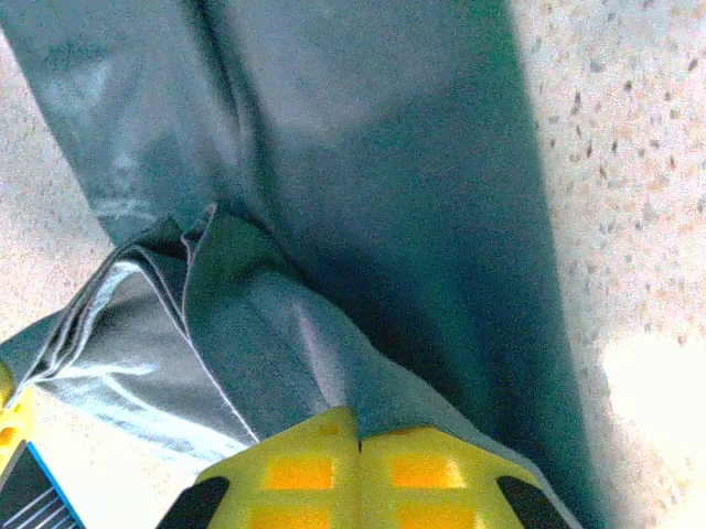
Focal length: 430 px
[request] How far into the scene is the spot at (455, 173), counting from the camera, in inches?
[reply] Somewhere near 5.9 in.
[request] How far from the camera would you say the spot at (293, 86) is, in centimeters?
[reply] Looks like 16.5 cm.
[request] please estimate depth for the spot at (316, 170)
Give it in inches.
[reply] 6.9 in from the camera.
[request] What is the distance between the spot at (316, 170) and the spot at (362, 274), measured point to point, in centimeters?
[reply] ~4.7 cm
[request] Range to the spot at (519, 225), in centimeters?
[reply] The spot at (519, 225) sits about 14.5 cm away.
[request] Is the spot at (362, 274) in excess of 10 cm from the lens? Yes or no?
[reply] Yes
